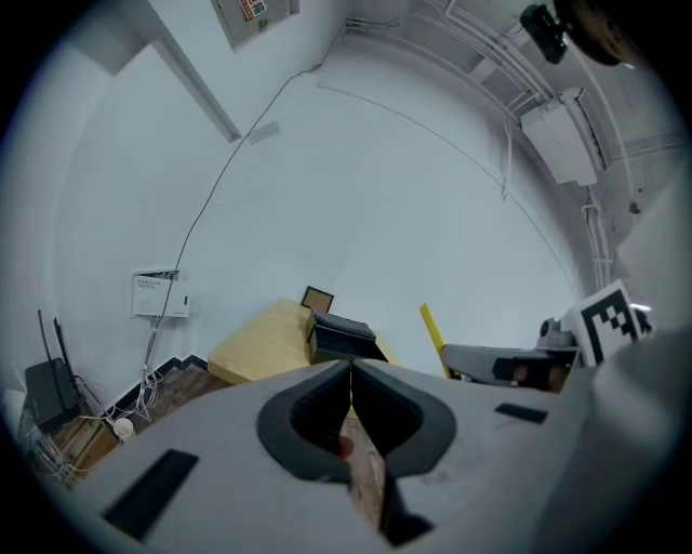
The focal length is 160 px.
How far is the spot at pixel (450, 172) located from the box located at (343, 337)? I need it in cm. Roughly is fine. About 121 centimeters.
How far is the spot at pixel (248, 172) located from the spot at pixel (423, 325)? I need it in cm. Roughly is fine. About 139 centimeters.
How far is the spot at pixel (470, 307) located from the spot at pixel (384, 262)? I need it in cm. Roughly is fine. About 76 centimeters.
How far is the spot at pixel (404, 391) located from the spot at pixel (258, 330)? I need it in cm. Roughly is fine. About 50 centimeters.
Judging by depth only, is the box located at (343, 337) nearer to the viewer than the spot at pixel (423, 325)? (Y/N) Y.
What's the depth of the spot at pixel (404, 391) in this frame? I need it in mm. About 68 millimeters.
